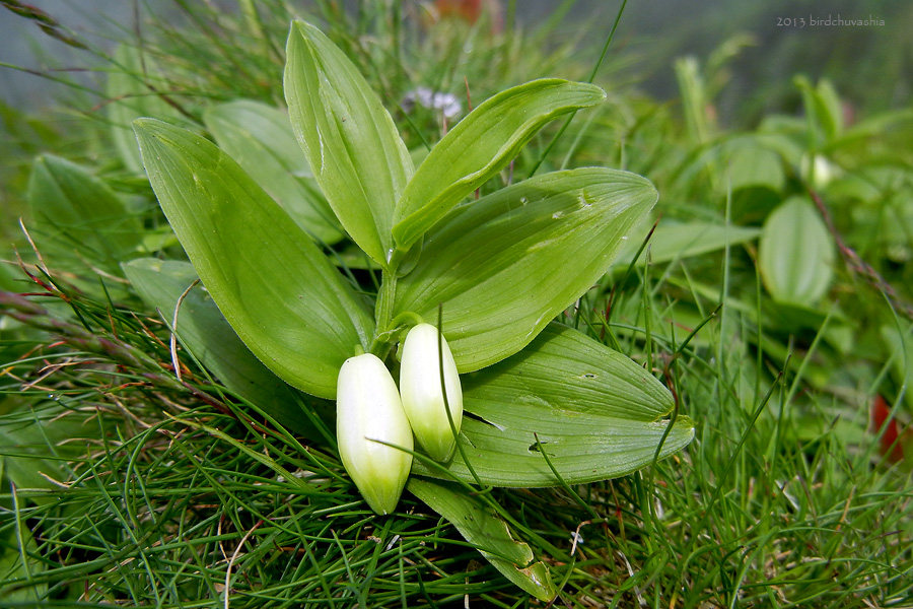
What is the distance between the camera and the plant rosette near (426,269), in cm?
11.2 centimetres
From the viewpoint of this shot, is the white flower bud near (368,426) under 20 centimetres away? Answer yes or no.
Yes
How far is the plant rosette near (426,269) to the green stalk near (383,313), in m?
0.010 metres
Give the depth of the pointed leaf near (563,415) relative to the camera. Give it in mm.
103 millimetres
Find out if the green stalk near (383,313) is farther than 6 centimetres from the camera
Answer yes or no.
Yes
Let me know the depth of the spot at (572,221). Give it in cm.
10.8 centimetres
